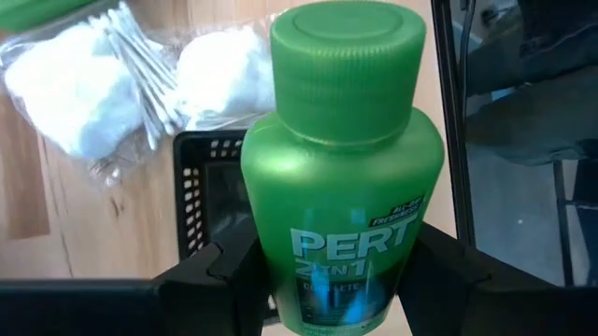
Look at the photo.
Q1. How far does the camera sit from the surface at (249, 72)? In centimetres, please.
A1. Roughly 21 cm from the viewpoint.

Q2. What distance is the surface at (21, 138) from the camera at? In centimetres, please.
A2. Estimated at 18 cm.

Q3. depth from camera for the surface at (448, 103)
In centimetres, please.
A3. 29 cm or so.

